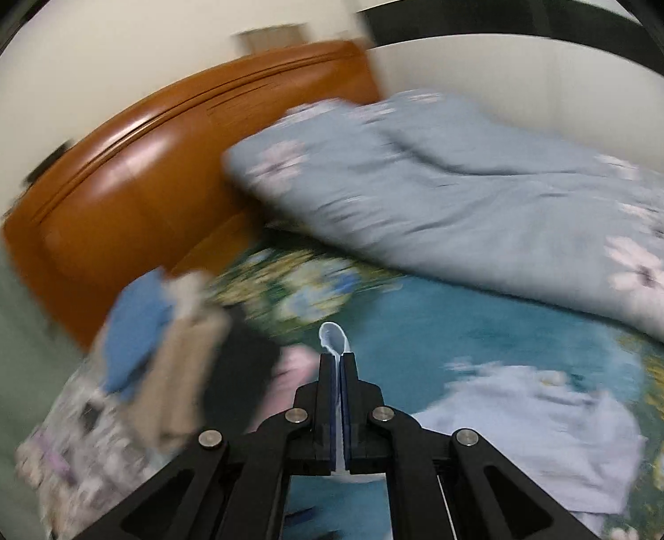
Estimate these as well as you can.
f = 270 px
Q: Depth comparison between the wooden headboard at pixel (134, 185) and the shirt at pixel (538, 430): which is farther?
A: wooden headboard
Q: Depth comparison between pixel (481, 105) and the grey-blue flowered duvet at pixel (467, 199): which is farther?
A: pixel (481, 105)
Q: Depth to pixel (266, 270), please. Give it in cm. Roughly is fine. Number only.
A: 76
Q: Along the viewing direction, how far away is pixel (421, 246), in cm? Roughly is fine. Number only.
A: 54
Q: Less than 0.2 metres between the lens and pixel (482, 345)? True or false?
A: False.
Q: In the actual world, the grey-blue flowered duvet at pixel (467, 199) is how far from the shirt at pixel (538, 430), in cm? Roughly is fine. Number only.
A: 51
